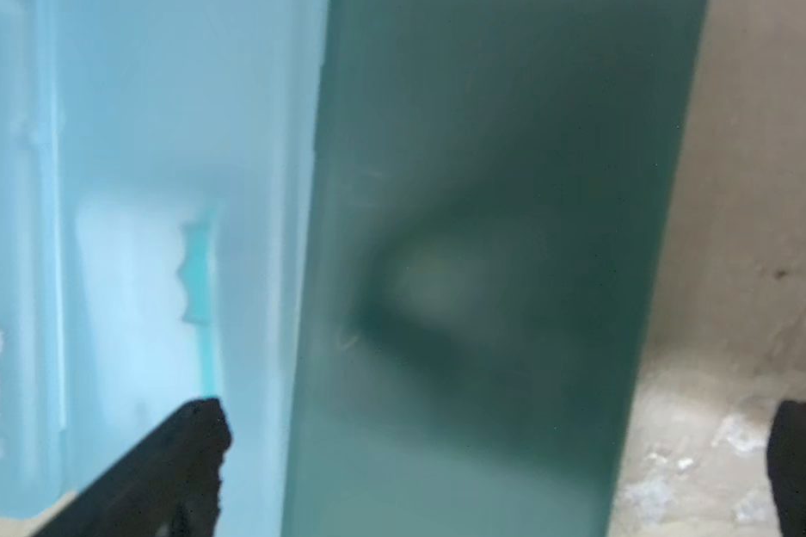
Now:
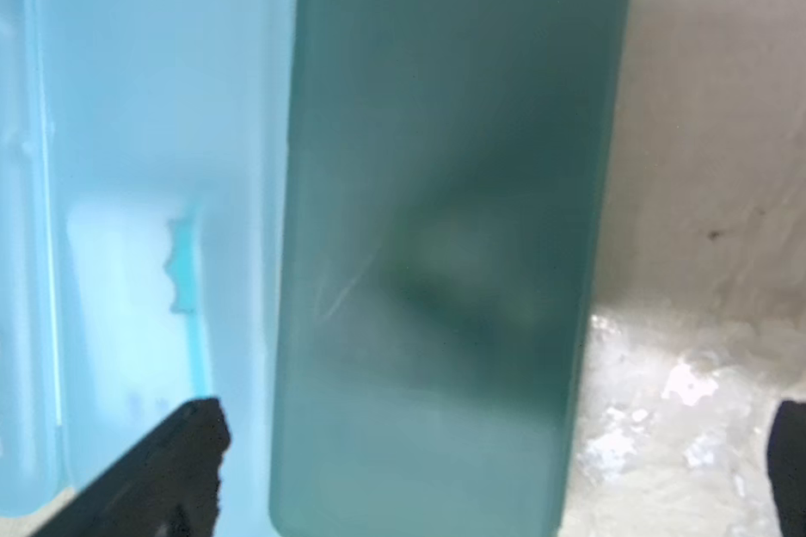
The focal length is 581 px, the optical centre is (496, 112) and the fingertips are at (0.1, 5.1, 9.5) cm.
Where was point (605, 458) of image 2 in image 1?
[643, 505]
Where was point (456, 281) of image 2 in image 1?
[487, 307]
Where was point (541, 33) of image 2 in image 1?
[601, 41]
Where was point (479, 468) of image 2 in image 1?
[512, 512]
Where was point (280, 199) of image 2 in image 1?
[304, 207]
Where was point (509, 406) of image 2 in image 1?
[547, 445]
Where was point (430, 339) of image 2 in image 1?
[456, 375]
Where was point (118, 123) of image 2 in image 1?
[131, 117]
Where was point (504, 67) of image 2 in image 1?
[556, 77]
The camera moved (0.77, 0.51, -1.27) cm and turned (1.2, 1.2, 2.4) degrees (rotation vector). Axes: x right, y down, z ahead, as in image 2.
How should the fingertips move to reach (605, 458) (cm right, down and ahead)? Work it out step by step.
Same point in image 1: (643, 505)
Lens distortion: small
Without the rotation = (643, 505) rotated by (-1.2, -1.2, -2.4) degrees = (649, 514)
Parallax in y = 514 − 458 = 56 px
Pixels from centre = 514 − 112 = 402 px
Depth = (focal length × move down − pixels from centre × move ahead) / parallax = (581 × 0.51 − 402 × (-1.27)) / 56 = (296.31 − (-510.54)) / 56 = 806.85 / 56 = 14.4 cm
Right of the camera ≈ 2.7 cm
Down from the camera ≈ 8.0 cm
From the fingertips = (right, down, depth) − fingertips = (2.7, 8.0, 14.4) − (0.1, 5.1, 9.5) = (2.6, 2.9, 4.9) cm
Between the fingers? no
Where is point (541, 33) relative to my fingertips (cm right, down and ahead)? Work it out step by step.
Same point in image 1: (601, 41)
Lens distortion: small
Without the rotation = (601, 41) rotated by (-1.2, -1.2, -2.4) degrees = (585, 49)
Parallax in x = 585 − 541 = 44 px
Pixels from centre = 585 − 496 = 89 px
Depth = (focal length × move right − pixels from centre × move ahead) / parallax = (581 × 0.77 − 89 × (-1.27)) / 44 = (447.37 − (-113.03)) / 44 = 560.4 / 44 = 12.7 cm
Right of the camera = (x − centre x) × depth / focal length = (541 − 496) × 12.7 / 581 = 1.0 cm
Down from the camera = (y − centre y) × depth / focal length = (33 − 112) × 12.7 / 581 = -1.7 cm
From the fingertips = (right, down, depth) − fingertips = (1.0, -1.7, 12.7) − (0.1, 5.1, 9.5) = (0.9, -6.8, 3.2) cm
Between the fingers? no
